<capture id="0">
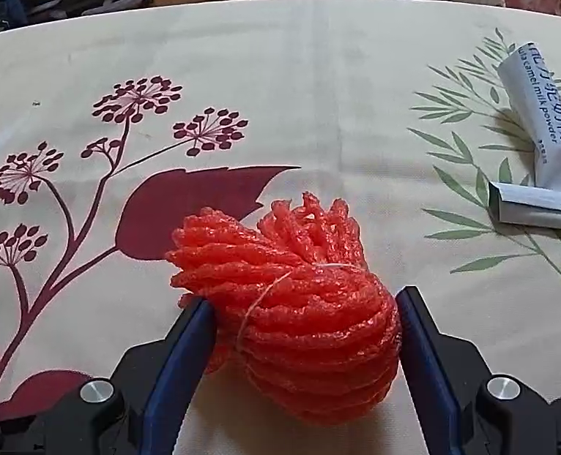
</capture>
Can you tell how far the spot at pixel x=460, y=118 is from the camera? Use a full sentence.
From the lens, the spot at pixel x=460, y=118 is about 23.5 centimetres away.
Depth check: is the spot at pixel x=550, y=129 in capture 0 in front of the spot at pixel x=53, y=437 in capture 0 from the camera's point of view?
No.
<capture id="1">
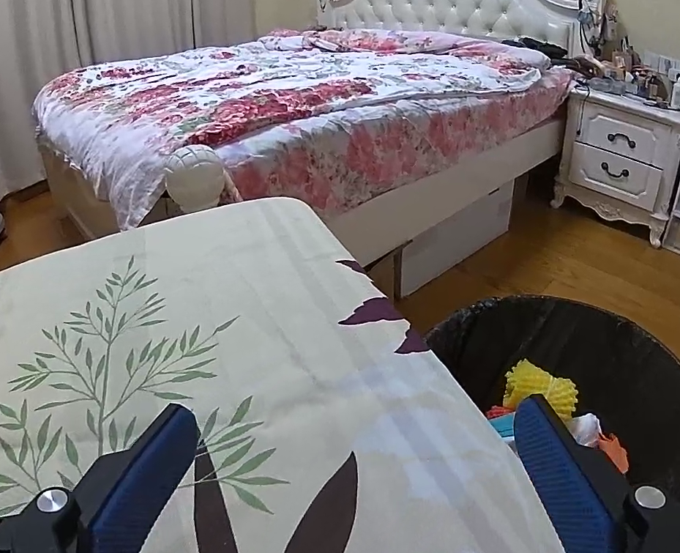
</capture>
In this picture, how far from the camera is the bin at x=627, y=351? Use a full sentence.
The distance between the lens and the bin at x=627, y=351 is 37.5 centimetres.
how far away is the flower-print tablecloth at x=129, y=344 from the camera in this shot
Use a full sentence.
Seen from the camera, the flower-print tablecloth at x=129, y=344 lies at a depth of 28.7 centimetres.
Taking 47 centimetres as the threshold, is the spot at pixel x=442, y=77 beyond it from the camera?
Yes.
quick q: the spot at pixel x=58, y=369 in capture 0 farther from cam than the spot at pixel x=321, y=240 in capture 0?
Yes.
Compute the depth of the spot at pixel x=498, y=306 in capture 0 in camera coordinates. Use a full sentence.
The range from the camera to the spot at pixel x=498, y=306 in capture 0 is 15.4 centimetres.
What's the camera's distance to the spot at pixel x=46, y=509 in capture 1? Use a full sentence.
From the lens, the spot at pixel x=46, y=509 in capture 1 is about 6.2 centimetres away.
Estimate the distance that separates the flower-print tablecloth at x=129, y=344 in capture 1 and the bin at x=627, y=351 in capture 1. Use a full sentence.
Measured in 3D, the distance from the flower-print tablecloth at x=129, y=344 in capture 1 to the bin at x=627, y=351 in capture 1 is 44.1 centimetres.
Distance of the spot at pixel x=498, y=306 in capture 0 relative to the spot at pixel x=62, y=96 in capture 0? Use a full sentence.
Going straight from the spot at pixel x=62, y=96 in capture 0 to the spot at pixel x=498, y=306 in capture 0 covers 28.6 centimetres.
